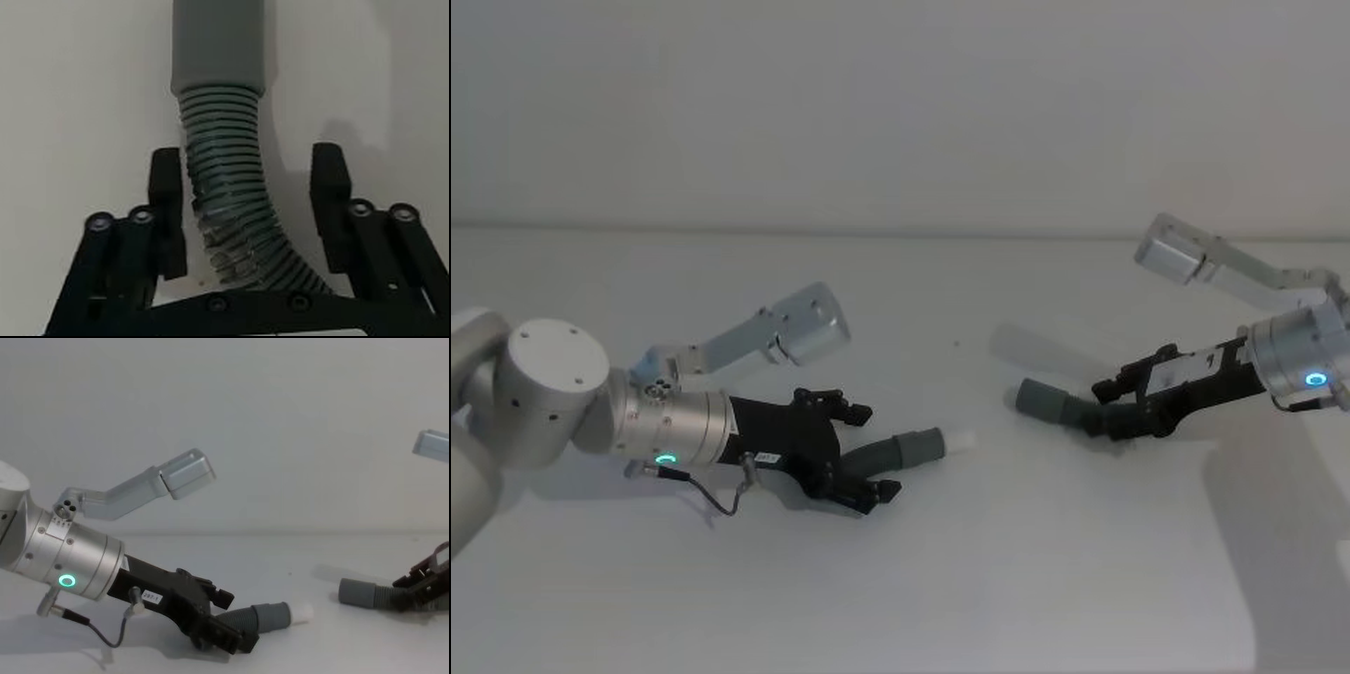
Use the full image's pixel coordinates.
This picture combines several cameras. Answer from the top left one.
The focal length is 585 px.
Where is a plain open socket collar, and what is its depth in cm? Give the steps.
Position in the image: (218, 27)
Opposite edges: (172, 24), (264, 24)
Apparent span = 264 − 172 = 92 px
Physical span ≈ 2.8 cm
Distance from the camera = focal length × physical span ÷ apparent span = 585 × 2.8 ÷ 92 = 17.8 cm
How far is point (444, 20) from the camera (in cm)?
18.6
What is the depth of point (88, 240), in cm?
14.8
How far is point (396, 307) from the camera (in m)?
0.117
